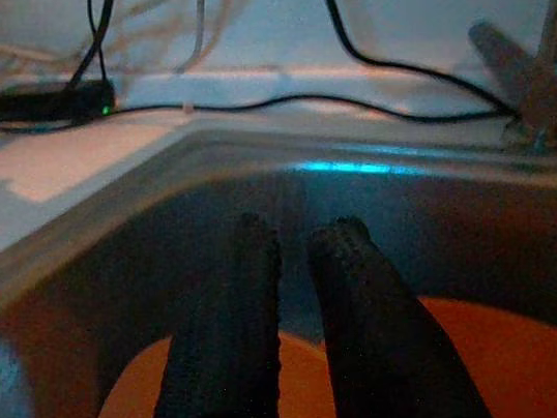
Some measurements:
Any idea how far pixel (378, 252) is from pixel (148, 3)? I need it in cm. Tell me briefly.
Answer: Around 40.1 centimetres, point to point.
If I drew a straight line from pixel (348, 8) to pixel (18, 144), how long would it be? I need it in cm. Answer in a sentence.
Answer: I get 32.6 centimetres.
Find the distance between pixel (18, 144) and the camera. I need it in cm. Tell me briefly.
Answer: Roughly 38.2 centimetres.
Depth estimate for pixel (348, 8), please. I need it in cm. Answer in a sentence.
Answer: It's 32.4 centimetres away.
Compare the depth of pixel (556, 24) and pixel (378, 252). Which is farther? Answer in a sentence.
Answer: Pixel (556, 24) is further away.
